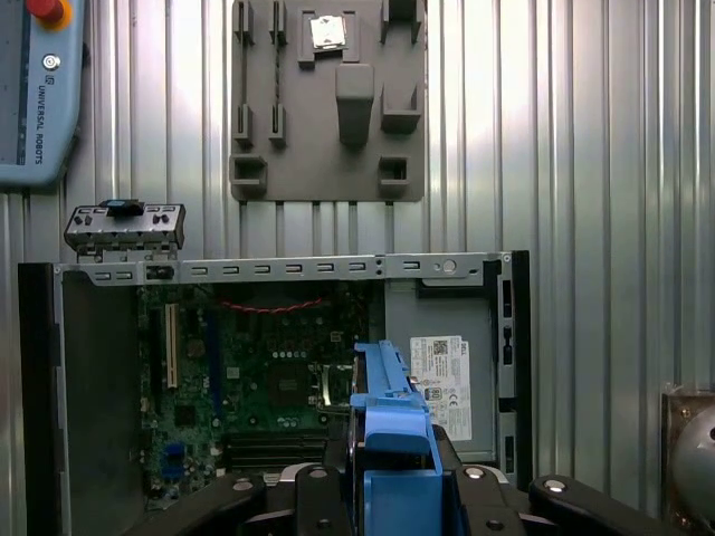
Compute the depth of the open case near column 279, row 268 in camera coordinates. Answer: around 30.8 centimeters
If you stretched a string from the spot at pixel column 379, row 496 straight to the open case near column 279, row 268, how long would it be? Answer: around 21.2 centimeters
Estimate the camera's range to the spot at pixel column 320, row 47. Answer: around 46.2 centimeters
Which one is deeper in the image, the spot at pixel column 667, row 231 or the spot at pixel column 115, row 247? Answer: the spot at pixel column 667, row 231
Can you tell how far the spot at pixel column 379, row 496 is from the camera? Answer: around 11.4 centimeters
